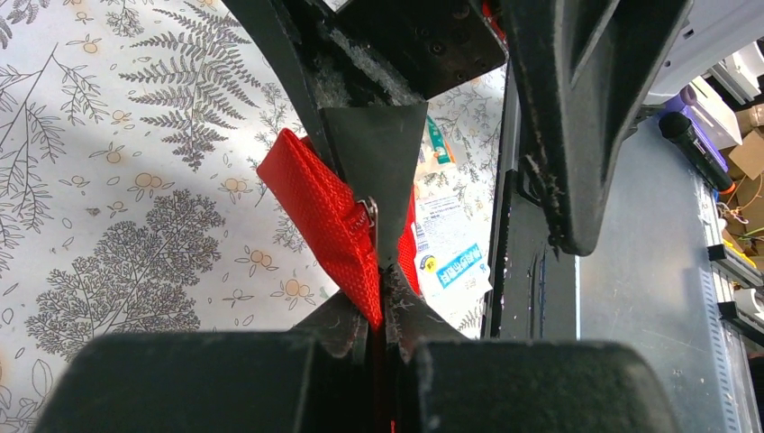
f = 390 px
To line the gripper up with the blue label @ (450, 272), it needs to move 6.4 cm to the right.
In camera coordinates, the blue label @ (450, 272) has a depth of 36.2 cm.
